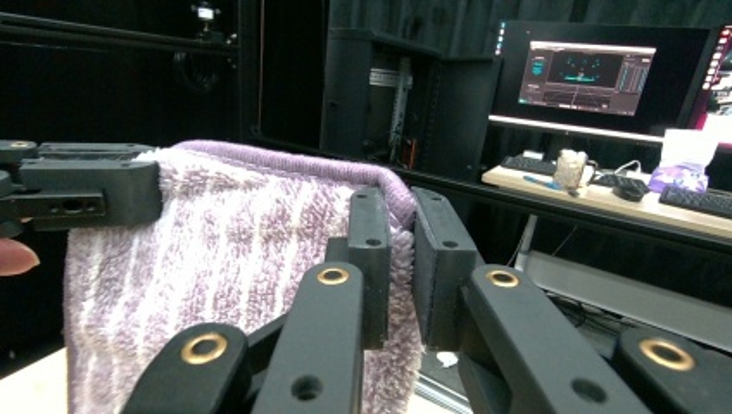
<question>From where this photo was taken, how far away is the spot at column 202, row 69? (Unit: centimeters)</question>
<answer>Looks like 126.2 centimeters.</answer>
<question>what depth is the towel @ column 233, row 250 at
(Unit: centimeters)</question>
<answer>12.9 centimeters or so.</answer>
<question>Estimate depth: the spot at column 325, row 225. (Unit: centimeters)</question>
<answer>The camera is 11.8 centimeters from the spot at column 325, row 225.</answer>
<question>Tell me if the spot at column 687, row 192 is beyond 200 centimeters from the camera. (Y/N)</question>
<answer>N</answer>
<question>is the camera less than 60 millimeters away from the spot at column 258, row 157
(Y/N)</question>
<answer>N</answer>
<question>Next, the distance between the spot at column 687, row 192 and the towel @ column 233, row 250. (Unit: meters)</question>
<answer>I'd say 1.367 meters.</answer>
